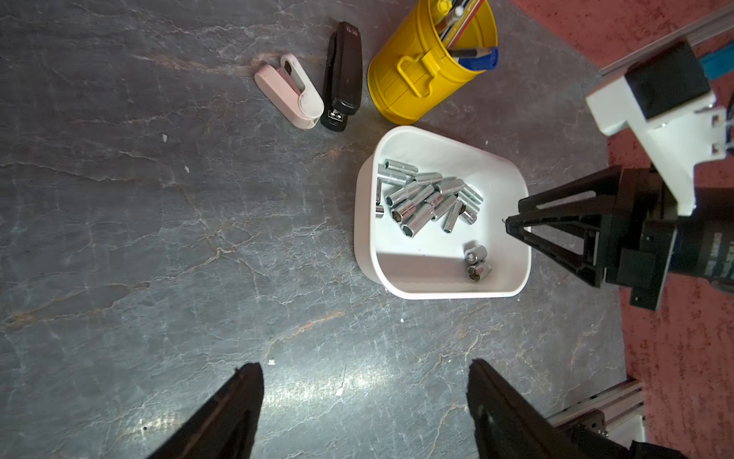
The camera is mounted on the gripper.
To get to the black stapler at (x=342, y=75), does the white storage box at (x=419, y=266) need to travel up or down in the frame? up
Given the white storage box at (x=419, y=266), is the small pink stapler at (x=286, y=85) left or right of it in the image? left
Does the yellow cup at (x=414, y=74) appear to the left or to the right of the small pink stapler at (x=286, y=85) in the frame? right
